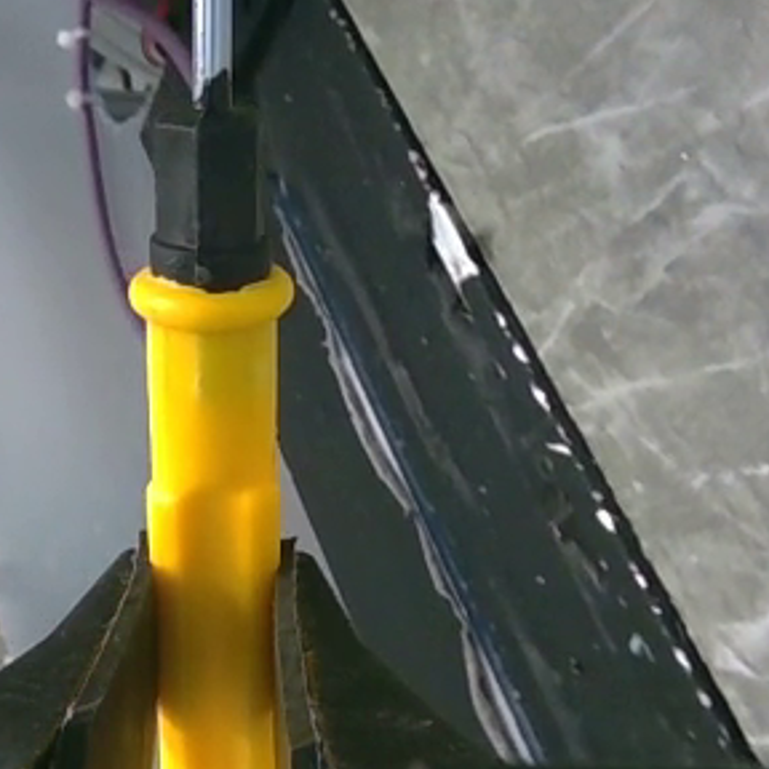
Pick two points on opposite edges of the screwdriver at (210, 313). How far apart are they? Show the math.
Physical size ≈ 1.7 cm
Opposite edges: (140, 313), (281, 313)
Size in the image = 281 - 140 = 141 px
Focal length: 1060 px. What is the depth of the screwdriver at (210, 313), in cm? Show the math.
Depth = focal length · physical size / size in the image = 1060 · 1.7 / 141 = 12.8 cm
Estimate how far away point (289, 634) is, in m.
0.11
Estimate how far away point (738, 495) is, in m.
0.24
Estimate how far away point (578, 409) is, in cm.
27.4
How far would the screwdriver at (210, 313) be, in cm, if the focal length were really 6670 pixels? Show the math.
Depth = focal length · physical size / size in the image = 6670 · 1.7 / 141 = 80.4 cm
